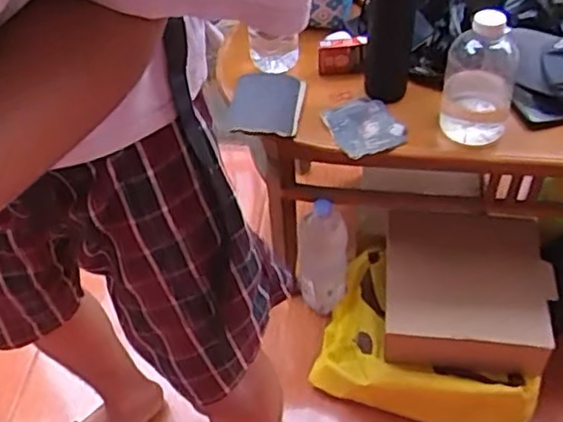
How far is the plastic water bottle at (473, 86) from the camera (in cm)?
97.0
